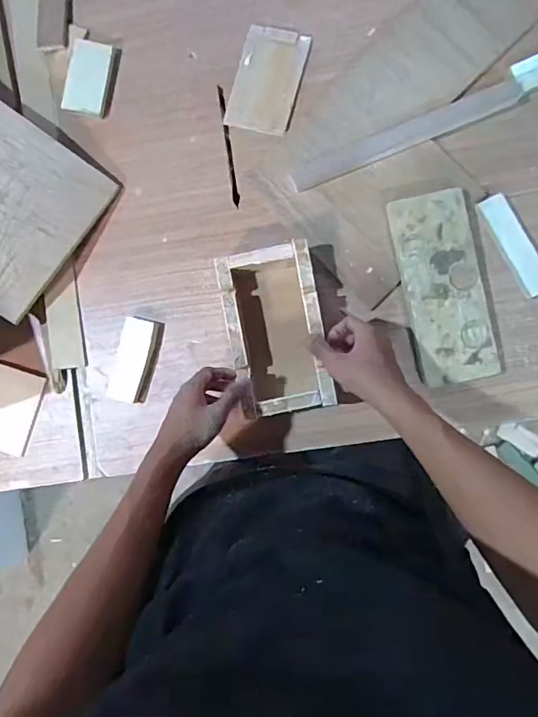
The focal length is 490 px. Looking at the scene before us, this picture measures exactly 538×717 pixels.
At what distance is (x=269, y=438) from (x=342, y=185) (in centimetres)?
34.6

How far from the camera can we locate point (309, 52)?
65.8cm

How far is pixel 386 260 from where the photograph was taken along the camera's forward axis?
63.2 centimetres

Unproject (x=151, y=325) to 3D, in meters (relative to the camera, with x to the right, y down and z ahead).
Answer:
(-0.158, -0.044, 0.656)

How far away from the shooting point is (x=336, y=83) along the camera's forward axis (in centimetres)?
65.0

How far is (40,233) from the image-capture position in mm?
647

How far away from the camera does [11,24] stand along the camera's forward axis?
690 millimetres

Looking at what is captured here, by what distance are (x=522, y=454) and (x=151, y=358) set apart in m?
1.090

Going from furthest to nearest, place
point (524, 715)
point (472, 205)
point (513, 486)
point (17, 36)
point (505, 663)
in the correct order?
point (17, 36)
point (472, 205)
point (513, 486)
point (505, 663)
point (524, 715)

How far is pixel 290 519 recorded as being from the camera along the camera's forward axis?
1.422 ft

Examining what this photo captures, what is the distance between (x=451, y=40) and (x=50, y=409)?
71.8 centimetres

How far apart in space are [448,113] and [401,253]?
19.4 centimetres

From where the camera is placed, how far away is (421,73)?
0.626 metres

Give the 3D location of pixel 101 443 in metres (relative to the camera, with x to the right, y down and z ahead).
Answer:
(-0.229, 0.116, 0.667)

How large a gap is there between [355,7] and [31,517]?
4.751 ft

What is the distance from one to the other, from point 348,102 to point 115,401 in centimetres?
50.5

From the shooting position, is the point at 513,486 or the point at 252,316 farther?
the point at 252,316

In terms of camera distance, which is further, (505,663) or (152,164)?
(152,164)

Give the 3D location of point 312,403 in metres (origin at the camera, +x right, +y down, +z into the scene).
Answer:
(0.053, 0.055, 0.591)

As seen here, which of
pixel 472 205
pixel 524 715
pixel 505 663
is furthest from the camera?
pixel 472 205

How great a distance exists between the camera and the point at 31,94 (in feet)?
2.241

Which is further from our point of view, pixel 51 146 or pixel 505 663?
pixel 51 146

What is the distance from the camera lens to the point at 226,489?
0.526 meters
